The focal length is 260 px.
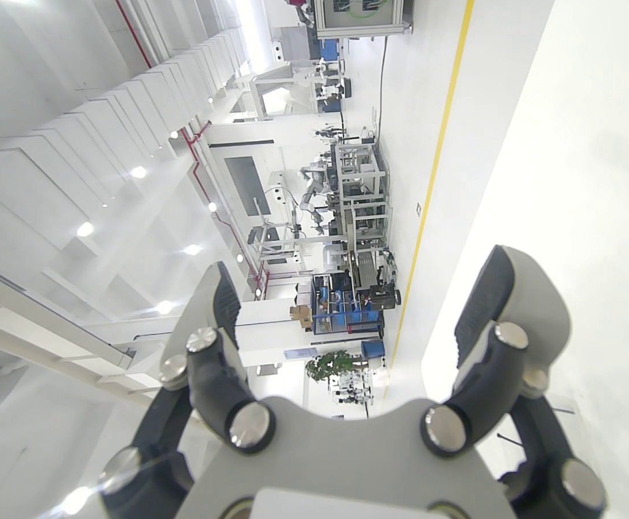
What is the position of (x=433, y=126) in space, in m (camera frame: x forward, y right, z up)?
(2.058, 1.055, 1.177)

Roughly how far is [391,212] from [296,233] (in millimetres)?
2075

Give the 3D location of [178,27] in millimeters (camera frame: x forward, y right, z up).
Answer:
(4816, -2430, 4234)

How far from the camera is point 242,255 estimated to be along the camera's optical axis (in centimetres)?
736.4

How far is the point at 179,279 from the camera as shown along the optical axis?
19.774 ft

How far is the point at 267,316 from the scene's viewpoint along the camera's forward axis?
6.484m

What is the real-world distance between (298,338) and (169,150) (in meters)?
4.755

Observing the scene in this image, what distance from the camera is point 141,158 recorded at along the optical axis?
4.169m

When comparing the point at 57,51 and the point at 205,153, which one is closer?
the point at 57,51

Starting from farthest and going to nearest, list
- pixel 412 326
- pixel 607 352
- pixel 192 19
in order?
pixel 192 19
pixel 412 326
pixel 607 352

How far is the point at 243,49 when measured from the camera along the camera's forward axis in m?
5.711

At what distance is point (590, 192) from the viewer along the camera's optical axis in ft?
0.620

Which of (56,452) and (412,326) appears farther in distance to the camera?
(56,452)

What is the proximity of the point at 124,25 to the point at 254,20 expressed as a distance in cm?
240.0

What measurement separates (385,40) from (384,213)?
243.8 centimetres

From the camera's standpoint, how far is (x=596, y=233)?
18.8cm

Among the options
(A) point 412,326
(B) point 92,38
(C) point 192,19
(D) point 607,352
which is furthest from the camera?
(C) point 192,19

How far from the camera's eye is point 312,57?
5.134 m

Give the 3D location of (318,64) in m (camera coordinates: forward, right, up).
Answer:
(5.375, 0.114, 4.274)

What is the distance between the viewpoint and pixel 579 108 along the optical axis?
18.7 centimetres

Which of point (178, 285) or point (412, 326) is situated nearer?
point (412, 326)

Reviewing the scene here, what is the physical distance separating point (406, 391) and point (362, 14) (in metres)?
4.999

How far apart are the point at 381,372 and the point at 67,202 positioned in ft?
20.385
